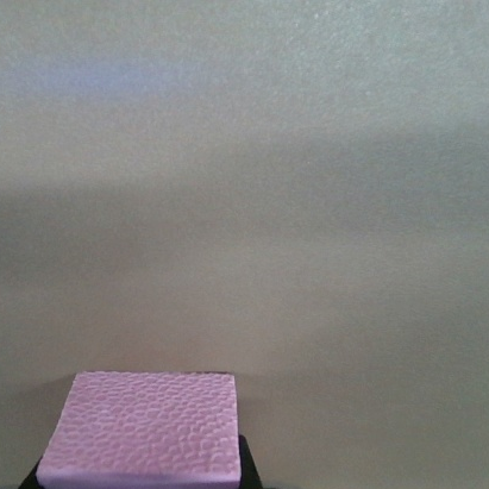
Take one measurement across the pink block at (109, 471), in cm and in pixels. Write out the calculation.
Physical span ~ 5.2 cm
Opposite edges: (37, 471), (239, 471)
Span in the image = 239 - 37 = 202 px
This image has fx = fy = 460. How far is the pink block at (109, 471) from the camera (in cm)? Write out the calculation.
Depth = focal length * physical span / span in the image = 460 * 5.2 / 202 = 11.8 cm
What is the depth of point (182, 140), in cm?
14.4
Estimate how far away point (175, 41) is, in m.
0.134
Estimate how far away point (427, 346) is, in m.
0.172
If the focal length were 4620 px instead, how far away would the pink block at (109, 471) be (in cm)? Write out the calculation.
Depth = focal length * physical span / span in the image = 4620 * 5.2 / 202 = 118.9 cm
